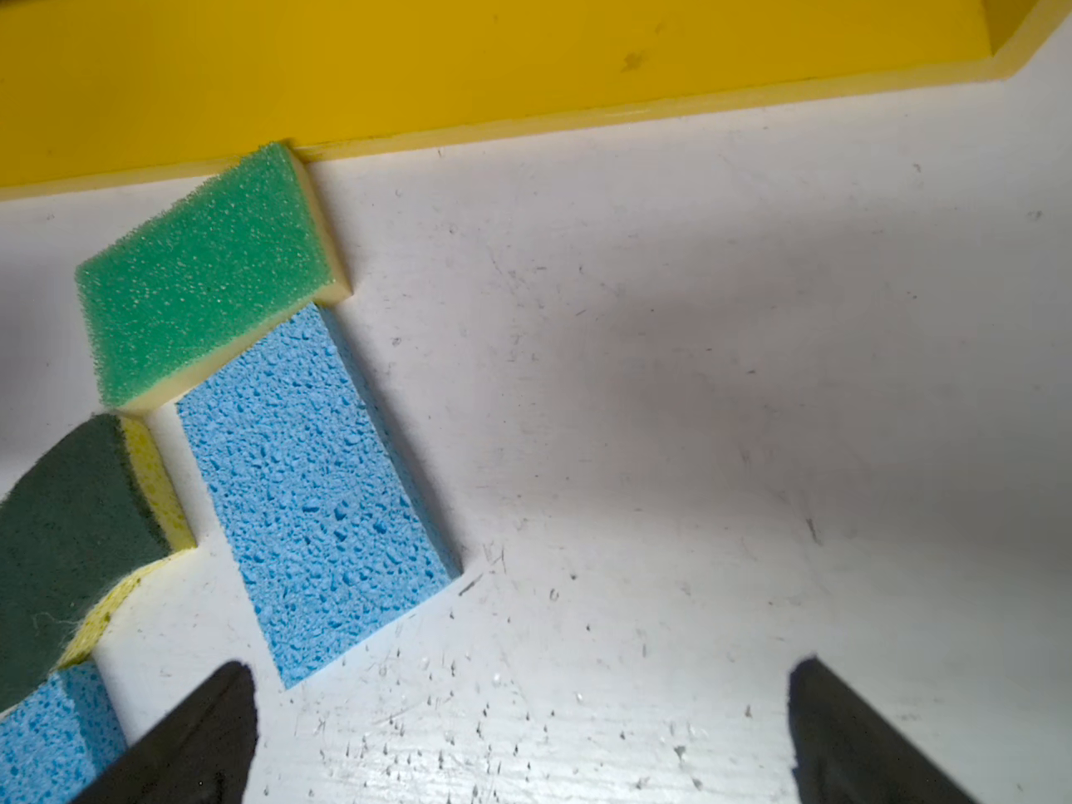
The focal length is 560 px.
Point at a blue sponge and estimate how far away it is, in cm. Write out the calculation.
Position in the image: (345, 558)
Endpoints: (236, 358), (374, 631)
Size in pixels = sqrt((374 - 236)^2 + (631 - 358)^2) = 306 px
Actual size ≈ 11.8 cm
Distance from the camera = focal length * actual size / size in pixels = 560 * 11.8 / 306 = 21.6 cm
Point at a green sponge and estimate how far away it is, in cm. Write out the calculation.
Position in the image: (212, 274)
Endpoints: (92, 348), (321, 212)
Size in pixels = sqrt((321 - 92)^2 + (348 - 212)^2) = 266 px
Actual size ≈ 11.8 cm
Distance from the camera = focal length * actual size / size in pixels = 560 * 11.8 / 266 = 24.8 cm
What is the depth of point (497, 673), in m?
0.202
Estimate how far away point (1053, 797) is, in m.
0.160
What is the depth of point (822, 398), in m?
0.192
